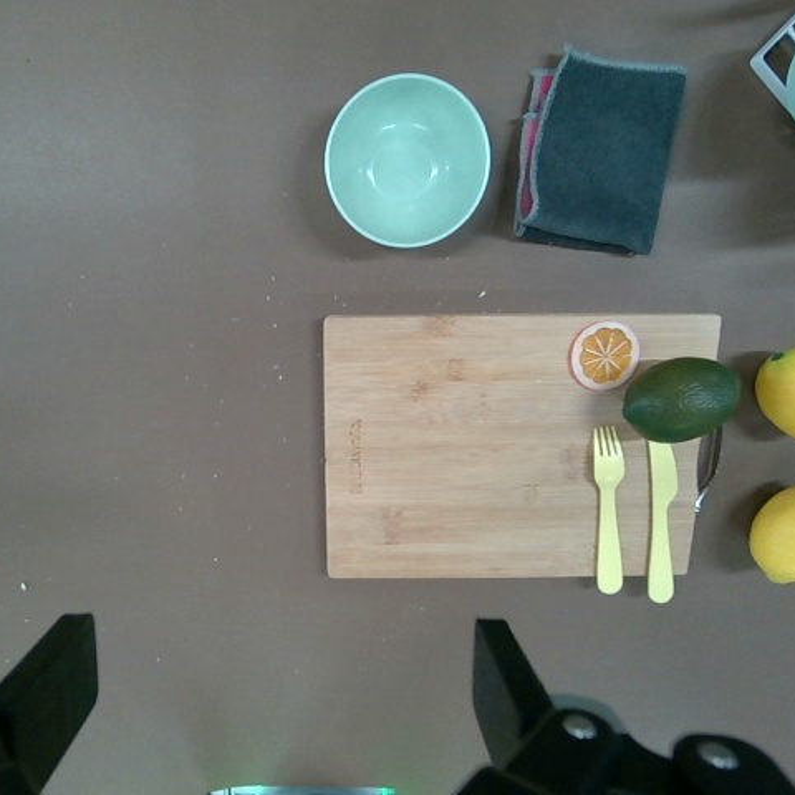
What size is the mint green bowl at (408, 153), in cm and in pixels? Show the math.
Actual span ≈ 12.0 cm
Opposite edges: (346, 221), (467, 100)
Span in the image = √((467 - 346)² + (221 - 100)²) = 171 px
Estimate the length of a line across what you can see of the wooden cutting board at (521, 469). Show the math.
Actual span ≈ 23.7 cm
Opposite edges: (521, 315), (521, 577)
Span in the image = 577 - 315 = 262 px
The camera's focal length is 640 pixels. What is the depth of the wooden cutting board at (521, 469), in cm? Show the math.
Distance = focal length × actual span / span in the image = 640 × 23.7 / 262 = 57.9 cm
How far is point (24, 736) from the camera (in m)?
0.115
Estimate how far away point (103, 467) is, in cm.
57.9
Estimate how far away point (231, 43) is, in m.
0.496
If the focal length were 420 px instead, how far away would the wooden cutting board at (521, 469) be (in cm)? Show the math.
Distance = focal length × actual span / span in the image = 420 × 23.7 / 262 = 38.0 cm
